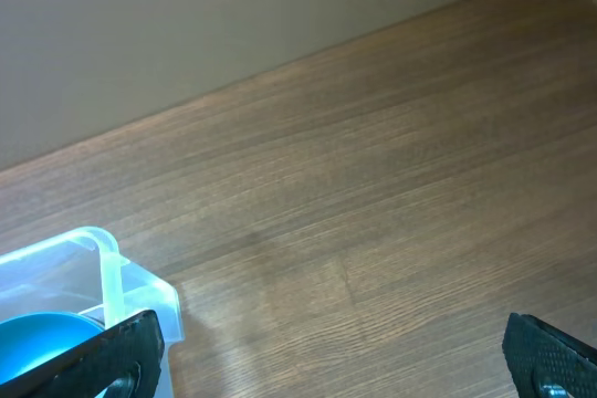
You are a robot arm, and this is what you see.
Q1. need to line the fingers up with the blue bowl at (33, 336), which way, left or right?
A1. Left

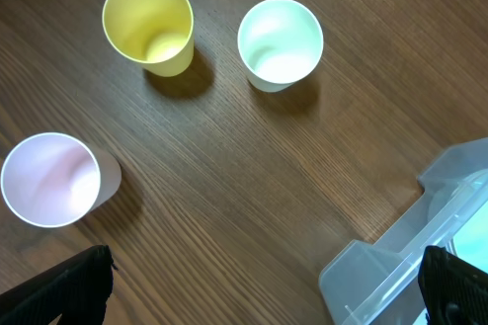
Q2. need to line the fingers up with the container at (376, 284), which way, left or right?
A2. Right

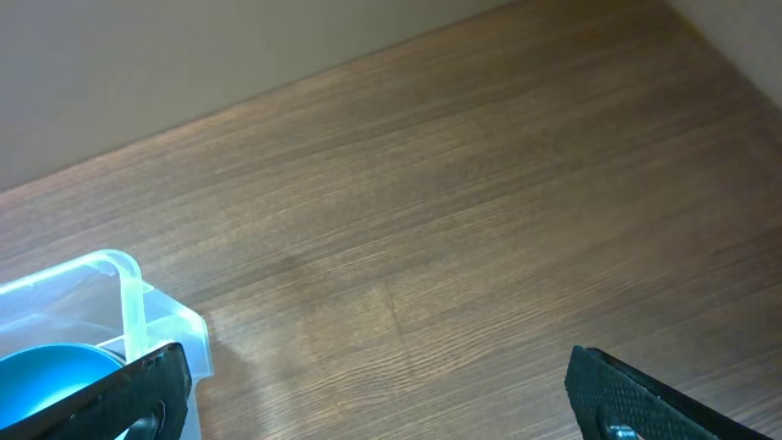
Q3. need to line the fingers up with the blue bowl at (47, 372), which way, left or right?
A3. Left

